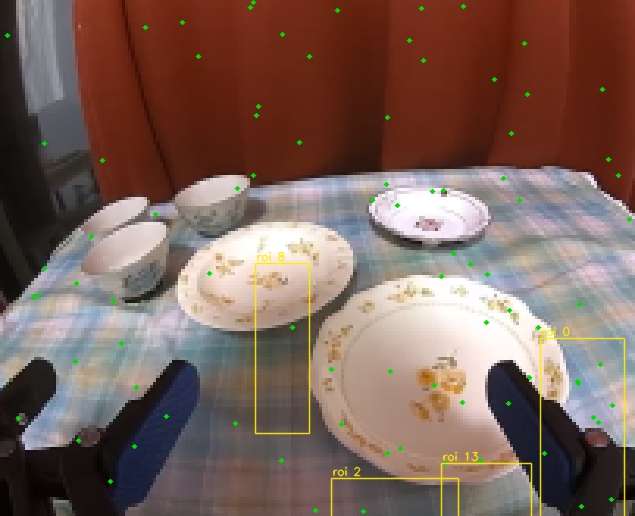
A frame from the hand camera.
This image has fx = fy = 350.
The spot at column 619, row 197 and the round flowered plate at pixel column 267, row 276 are 0.79m apart.
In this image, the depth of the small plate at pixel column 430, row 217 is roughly 0.51m.
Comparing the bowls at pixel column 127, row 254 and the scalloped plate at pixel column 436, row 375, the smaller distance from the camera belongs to the scalloped plate.
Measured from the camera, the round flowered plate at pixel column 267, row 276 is 0.42m away.
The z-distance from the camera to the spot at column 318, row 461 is 0.23m.
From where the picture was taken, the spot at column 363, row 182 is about 0.64m away.
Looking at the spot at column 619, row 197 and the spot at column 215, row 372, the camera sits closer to the spot at column 215, row 372.
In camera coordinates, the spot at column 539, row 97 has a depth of 0.54m.
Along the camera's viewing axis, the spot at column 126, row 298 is 0.38m out.
